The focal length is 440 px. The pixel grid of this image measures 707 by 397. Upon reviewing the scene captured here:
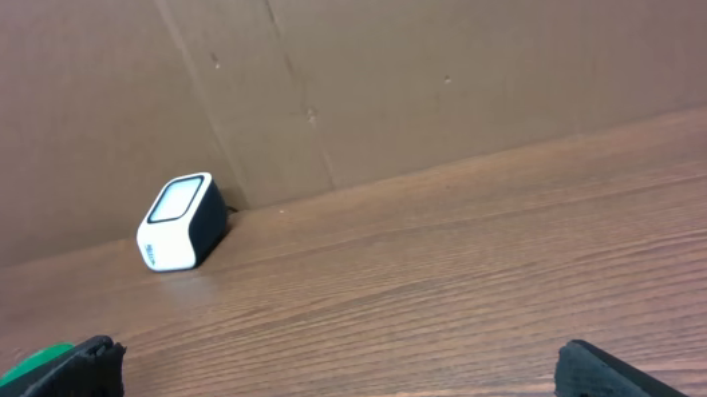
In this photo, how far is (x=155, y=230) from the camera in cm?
56.4

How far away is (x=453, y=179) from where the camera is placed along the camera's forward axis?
566 mm

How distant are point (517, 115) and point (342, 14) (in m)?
0.263

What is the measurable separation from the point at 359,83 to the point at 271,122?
14.1 centimetres

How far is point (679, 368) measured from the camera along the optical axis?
0.849 ft

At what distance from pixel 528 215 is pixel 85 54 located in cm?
63.1

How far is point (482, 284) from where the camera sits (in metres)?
0.376

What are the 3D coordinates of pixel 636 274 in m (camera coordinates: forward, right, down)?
(0.332, 0.217, 0.059)

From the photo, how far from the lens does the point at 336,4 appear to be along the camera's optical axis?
0.540 m

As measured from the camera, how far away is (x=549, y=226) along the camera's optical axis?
0.418m

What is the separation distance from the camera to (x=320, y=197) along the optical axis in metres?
0.646

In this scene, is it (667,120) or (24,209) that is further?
(24,209)

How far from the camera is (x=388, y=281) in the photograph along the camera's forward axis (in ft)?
1.375

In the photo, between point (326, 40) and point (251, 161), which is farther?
point (251, 161)

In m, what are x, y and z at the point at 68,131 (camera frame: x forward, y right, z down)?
(0.685, -0.454, -0.107)

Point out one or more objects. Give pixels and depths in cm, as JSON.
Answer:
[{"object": "brown cardboard wall", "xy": [461, 56], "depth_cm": 54.9}, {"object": "scanner", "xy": [181, 221], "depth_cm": 55.7}]

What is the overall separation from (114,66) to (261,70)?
22.1 cm
